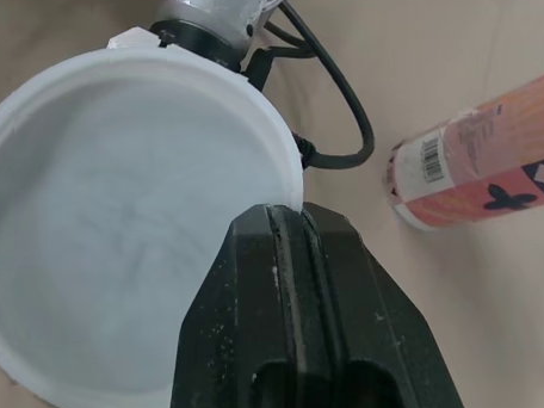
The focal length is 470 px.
1. From where this photo was taken, how far away is the translucent white lid near (x=102, y=257)? Give it in centimeters. Answer in a sentence.
I'd estimate 11 cm.
2. Please report the distance between the lens and pixel (x=32, y=334). Give it in centimeters. Tell me briefly.
9 cm, roughly.
3. Which object lies further away from the lens, pixel (x=311, y=147) or pixel (x=79, y=233)? Answer in a sentence.
Pixel (x=311, y=147) is deeper.
